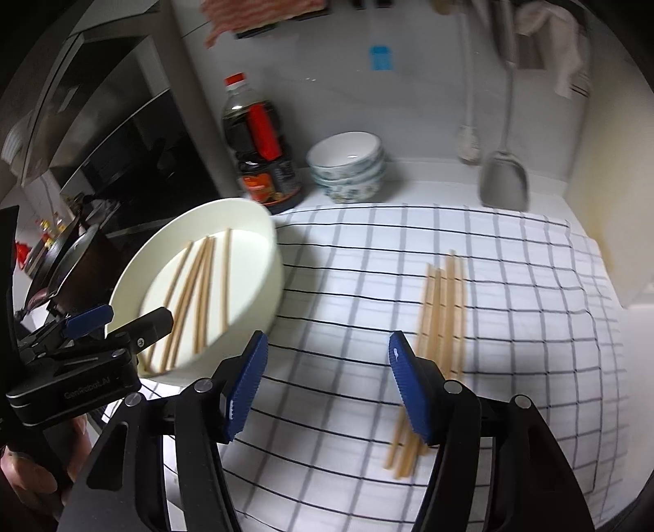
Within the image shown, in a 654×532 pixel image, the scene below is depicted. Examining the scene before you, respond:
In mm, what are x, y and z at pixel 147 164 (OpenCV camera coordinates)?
(-410, -261, 417)

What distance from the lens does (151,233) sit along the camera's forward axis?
0.559 m

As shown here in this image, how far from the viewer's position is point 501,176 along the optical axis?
0.294 metres

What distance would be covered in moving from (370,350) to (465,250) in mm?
189

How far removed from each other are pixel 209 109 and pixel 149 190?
0.848ft

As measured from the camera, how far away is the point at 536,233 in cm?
27.9

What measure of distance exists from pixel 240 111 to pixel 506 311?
0.459 m

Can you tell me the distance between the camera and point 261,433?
21.6 cm

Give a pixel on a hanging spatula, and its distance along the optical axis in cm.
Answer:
[505,180], 29.4 cm

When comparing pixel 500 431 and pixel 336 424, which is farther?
pixel 336 424

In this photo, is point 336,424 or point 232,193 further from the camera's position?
point 232,193

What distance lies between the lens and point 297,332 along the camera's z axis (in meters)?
0.286

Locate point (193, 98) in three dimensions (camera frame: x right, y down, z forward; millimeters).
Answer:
(-257, -347, 336)

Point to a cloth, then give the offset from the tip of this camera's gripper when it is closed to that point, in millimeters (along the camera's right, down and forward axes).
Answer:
(368, 286), offset (48, -28, 178)

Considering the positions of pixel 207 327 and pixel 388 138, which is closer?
pixel 207 327

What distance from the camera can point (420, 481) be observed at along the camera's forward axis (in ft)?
0.528

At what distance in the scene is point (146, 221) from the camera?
1.877 feet

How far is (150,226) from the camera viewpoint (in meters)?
0.583

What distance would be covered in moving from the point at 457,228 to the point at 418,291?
0.119 metres
